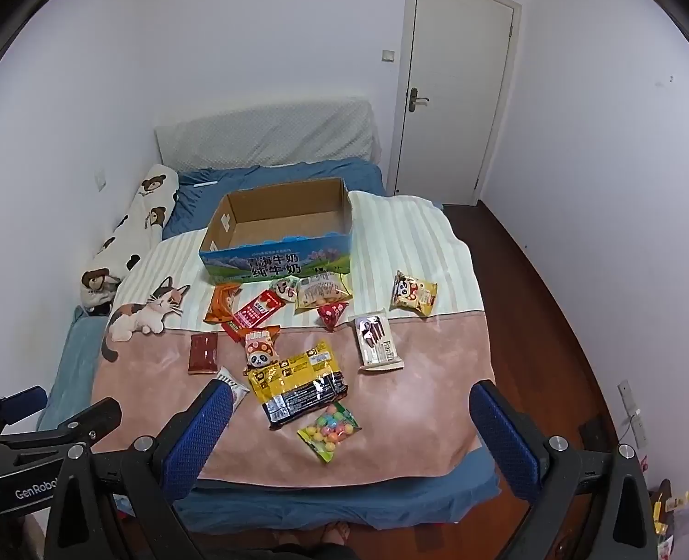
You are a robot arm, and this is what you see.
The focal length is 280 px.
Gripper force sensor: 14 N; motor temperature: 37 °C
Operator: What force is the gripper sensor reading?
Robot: The gripper force sensor reads 14 N.
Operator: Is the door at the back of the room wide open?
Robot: No
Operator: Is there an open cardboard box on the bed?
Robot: Yes, there is.
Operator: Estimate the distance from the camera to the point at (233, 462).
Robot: 40.0 cm
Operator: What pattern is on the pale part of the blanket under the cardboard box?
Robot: Stripes
